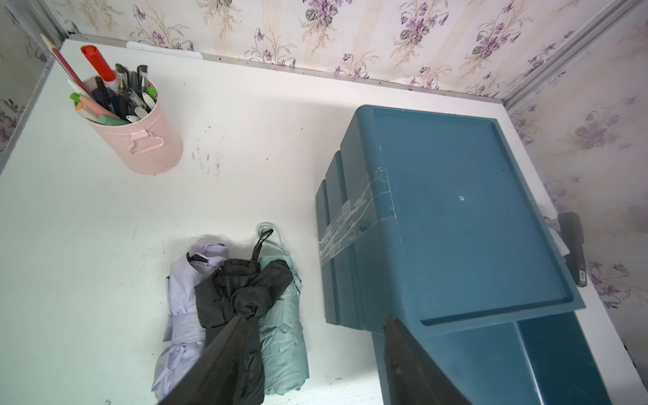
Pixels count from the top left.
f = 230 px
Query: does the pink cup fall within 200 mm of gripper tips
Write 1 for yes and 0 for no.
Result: 0
